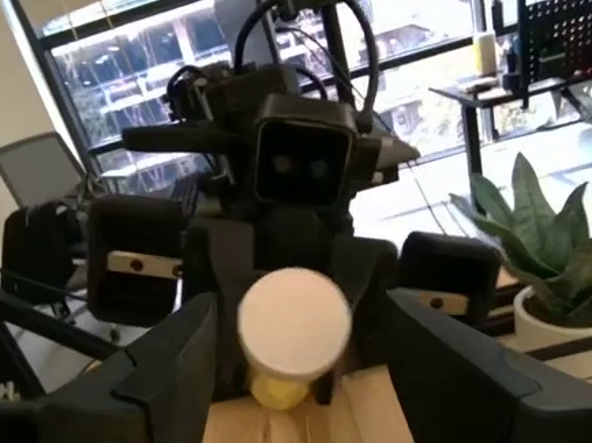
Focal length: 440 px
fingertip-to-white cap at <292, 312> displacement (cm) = left: 0.3; down: 0.1; back: 0.1
